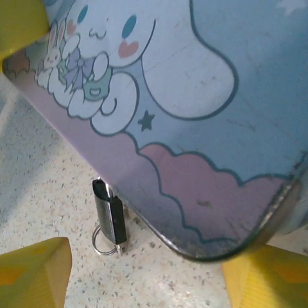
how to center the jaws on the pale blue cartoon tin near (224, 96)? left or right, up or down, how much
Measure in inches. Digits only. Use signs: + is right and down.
[0.7, -2.3]
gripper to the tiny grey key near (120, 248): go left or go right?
left
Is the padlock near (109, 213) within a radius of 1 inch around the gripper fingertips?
no
